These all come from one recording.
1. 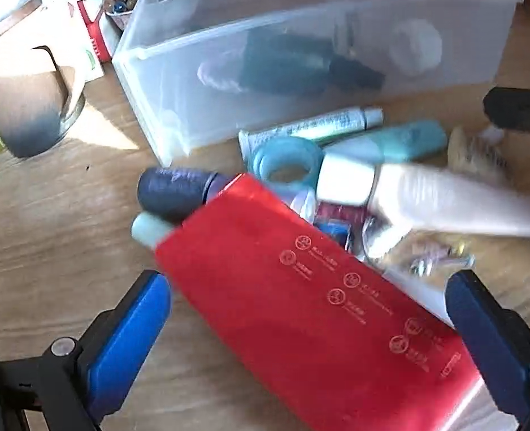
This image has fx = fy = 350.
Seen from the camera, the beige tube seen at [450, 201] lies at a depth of 0.141 m.
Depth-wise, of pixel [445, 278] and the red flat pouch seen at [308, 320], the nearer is the red flat pouch seen at [308, 320].
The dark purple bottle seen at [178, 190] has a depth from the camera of 0.160 m.
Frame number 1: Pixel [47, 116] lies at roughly 0.226 m from the camera.
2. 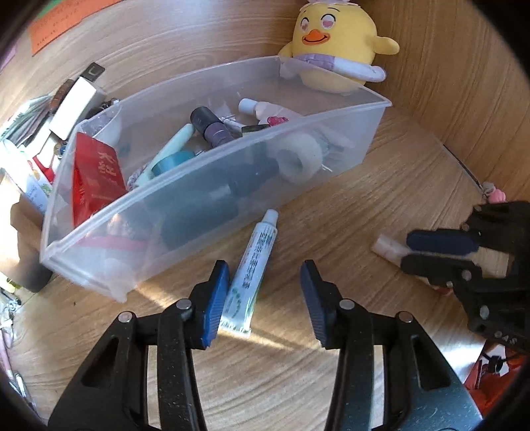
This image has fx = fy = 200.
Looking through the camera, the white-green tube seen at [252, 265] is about 0.121 m away.
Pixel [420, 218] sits 0.151 m from the camera.
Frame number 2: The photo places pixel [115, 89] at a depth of 0.195 m.
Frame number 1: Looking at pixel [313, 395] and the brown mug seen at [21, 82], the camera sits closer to pixel [313, 395].
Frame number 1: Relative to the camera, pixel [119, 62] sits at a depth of 0.147 m.
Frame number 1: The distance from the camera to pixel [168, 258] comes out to 0.136 m.
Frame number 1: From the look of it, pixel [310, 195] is 0.146 m from the camera.
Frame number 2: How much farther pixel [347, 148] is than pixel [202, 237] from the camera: 0.023 m.
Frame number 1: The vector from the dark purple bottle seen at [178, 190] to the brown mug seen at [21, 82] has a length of 0.166 m.
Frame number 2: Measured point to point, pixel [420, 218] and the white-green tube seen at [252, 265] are 0.160 m apart.
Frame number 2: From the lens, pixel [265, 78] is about 0.219 m away.
